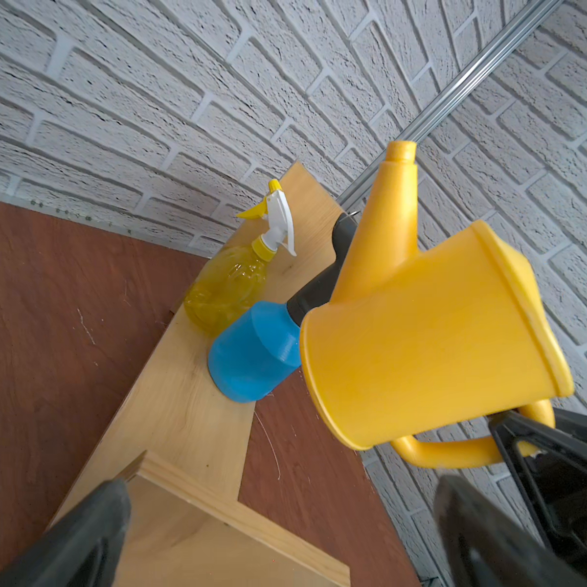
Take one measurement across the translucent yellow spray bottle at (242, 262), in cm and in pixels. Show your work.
Actual size: about 19.5 cm
Endpoints: (194, 322), (289, 207)
Size in pixels = sqrt((289 - 194)^2 + (322 - 207)^2) = 149 px
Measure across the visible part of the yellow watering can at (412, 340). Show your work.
Actual size: about 12.5 cm
Endpoints: (326, 424), (510, 247)
Size in pixels = sqrt((510 - 326)^2 + (424 - 247)^2) = 255 px
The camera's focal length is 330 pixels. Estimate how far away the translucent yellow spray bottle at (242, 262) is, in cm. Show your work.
Distance = focal length * actual size / size in pixels = 330 * 19.5 / 149 = 43.2 cm
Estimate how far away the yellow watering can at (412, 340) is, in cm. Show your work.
Distance = focal length * actual size / size in pixels = 330 * 12.5 / 255 = 16.2 cm
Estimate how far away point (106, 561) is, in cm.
8.4
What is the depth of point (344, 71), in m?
0.554
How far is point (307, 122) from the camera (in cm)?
60.4
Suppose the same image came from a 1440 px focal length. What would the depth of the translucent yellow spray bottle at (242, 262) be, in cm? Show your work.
Distance = focal length * actual size / size in pixels = 1440 * 19.5 / 149 = 188.5 cm
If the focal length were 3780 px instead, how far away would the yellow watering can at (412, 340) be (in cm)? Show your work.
Distance = focal length * actual size / size in pixels = 3780 * 12.5 / 255 = 185.3 cm
